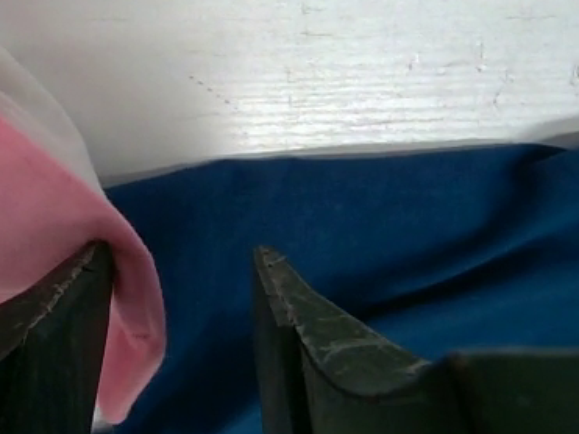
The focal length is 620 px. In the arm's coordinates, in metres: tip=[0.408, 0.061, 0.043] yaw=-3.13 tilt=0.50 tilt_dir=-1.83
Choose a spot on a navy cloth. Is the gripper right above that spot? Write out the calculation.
Navy cloth: at (529, 245)
Where the gripper would land: (168, 209)
Offset right in the image: about 0.106 m
Offset up in the image: about -0.013 m
Image right, in the arm's axes = (cos(yaw), sin(yaw)) = (cos(-3.13), sin(-3.13)) = (-1.000, -0.012)
Image up, in the arm's axes = (-sin(yaw), cos(yaw)) = (0.012, -1.000)
Move = offset right * image right + offset up * image up = 0.106 * (-1.000, -0.012) + (-0.013) * (0.012, -1.000) = (-0.106, 0.012) m
New position = tip + move = (0.408, 0.061) + (-0.106, 0.012) = (0.302, 0.073) m
Length of the move = sqrt((-0.106)^2 + 0.012^2) = 0.107 m
Lined up (within 0.02 m)? 0.107 >= 0.02, so no
